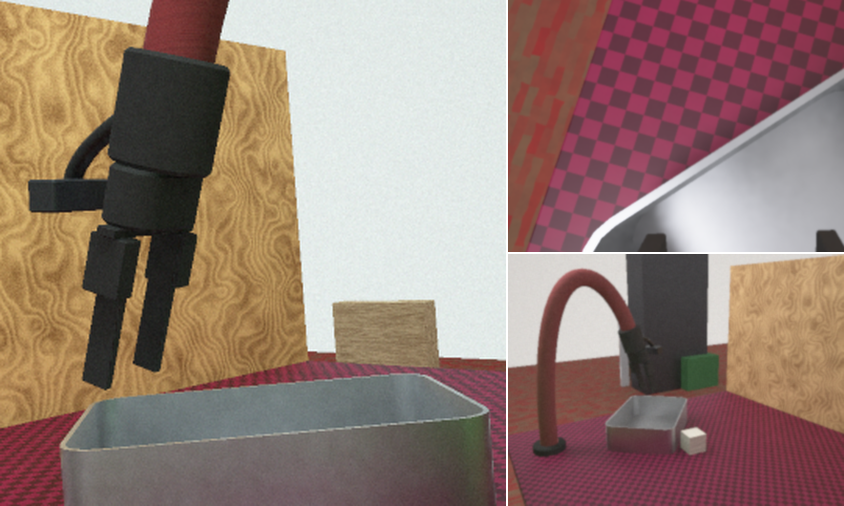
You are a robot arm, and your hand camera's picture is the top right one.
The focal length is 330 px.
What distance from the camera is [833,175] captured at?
0.207m

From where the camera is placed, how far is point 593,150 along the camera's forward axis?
23.9 centimetres

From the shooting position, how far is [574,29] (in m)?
0.958

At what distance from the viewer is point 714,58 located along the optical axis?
23.6 centimetres

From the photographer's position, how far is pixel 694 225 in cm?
21.8

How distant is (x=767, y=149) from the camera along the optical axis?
0.713 feet

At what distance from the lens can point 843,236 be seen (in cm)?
20.1

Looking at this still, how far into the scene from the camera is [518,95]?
3.130 feet

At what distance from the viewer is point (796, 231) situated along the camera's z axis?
20.7 cm
